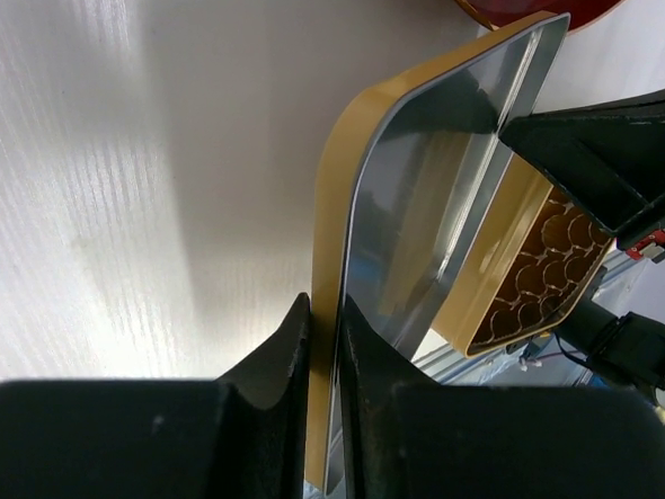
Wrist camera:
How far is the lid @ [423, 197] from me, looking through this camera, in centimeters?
20.1cm
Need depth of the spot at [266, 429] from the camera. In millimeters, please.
49mm
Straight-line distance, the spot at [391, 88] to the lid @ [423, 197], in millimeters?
96mm
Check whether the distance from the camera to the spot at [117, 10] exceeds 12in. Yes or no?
no
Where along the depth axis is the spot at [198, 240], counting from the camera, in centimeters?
21.1cm
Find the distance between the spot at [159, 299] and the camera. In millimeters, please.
215mm
